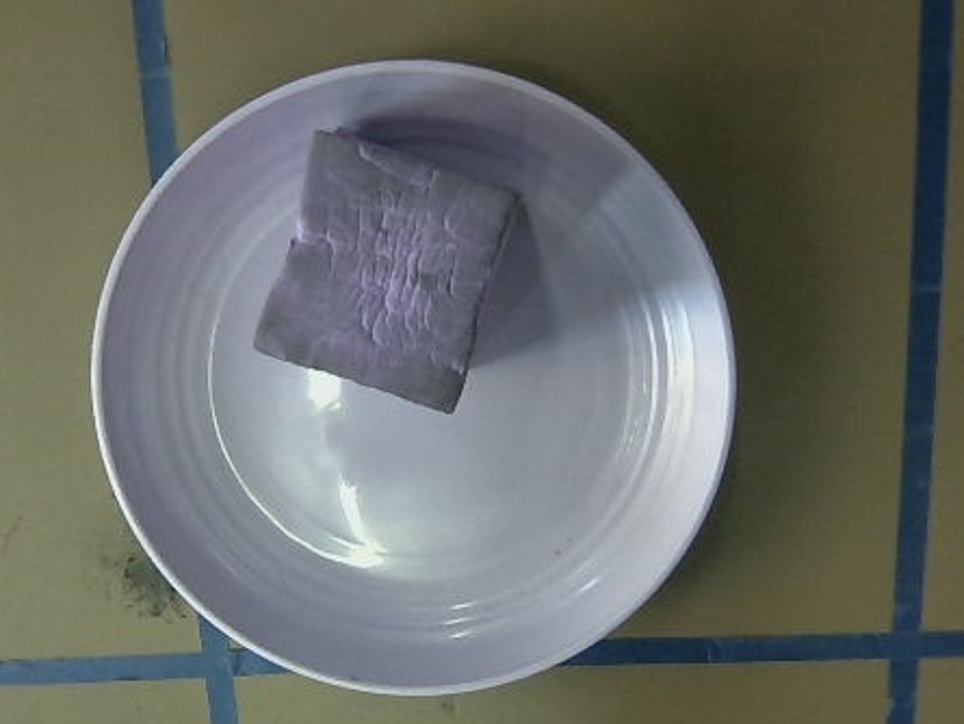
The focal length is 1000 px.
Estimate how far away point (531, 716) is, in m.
0.359
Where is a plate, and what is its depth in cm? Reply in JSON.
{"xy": [386, 545], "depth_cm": 34.5}
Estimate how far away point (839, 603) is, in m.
0.342
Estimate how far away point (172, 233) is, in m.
0.310
